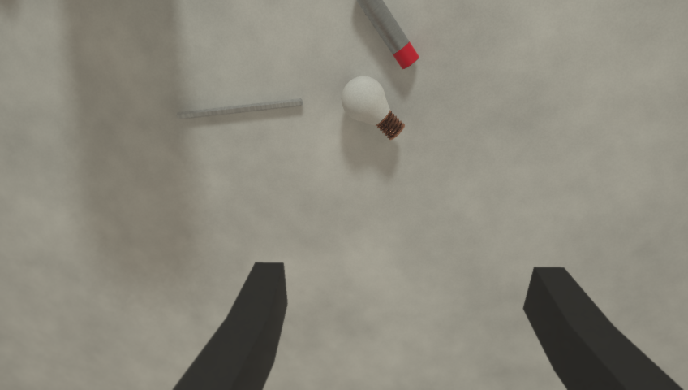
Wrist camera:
depth from camera for the battery at pixel (x=389, y=32)
1) 36.0cm 2) 119.5cm 3) 65.6cm 4) 19.7cm
Answer: 4
Report the depth value at point (x=200, y=12).
1) 137.3cm 2) 39.5cm 3) 73.7cm 4) 21.2cm
Answer: 4
From the camera's point of view, is the bulb at pixel (x=370, y=106) or point (x=92, y=232) farther away?
1) point (x=92, y=232) 2) the bulb at pixel (x=370, y=106)
Answer: 1
Who's farther from the camera here, point (x=15, y=300) or point (x=40, y=149)?
1) point (x=40, y=149) 2) point (x=15, y=300)
Answer: 2
